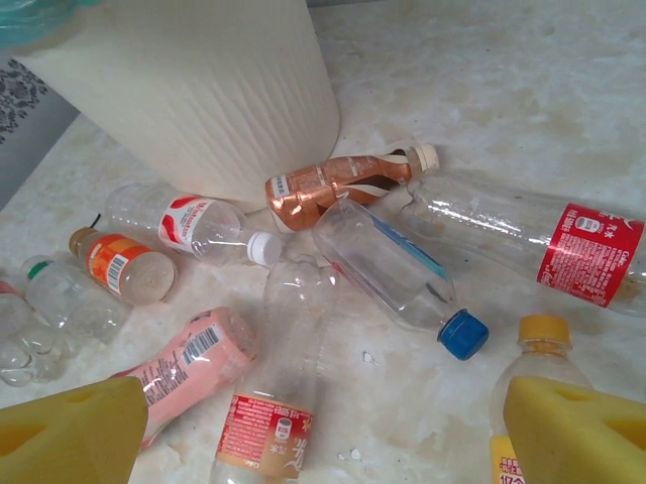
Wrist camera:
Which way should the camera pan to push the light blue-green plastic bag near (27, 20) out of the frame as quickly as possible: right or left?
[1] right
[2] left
1
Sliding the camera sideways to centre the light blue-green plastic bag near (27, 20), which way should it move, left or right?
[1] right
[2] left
2
